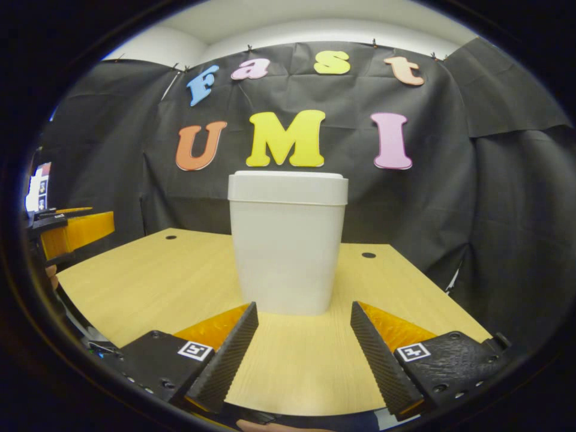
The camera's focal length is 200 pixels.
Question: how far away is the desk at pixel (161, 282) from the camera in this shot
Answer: About 40.5 cm.

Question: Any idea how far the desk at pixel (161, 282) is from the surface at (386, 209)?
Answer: About 85.8 cm.

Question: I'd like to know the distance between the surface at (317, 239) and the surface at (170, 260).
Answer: About 53.6 cm.

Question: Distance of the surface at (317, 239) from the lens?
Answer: About 30.0 cm.

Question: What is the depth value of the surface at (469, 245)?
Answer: About 56.1 cm.

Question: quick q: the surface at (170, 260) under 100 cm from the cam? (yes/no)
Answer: Yes.

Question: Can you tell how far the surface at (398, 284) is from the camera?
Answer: About 43.2 cm.

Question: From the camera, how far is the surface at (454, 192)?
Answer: About 59.2 cm.

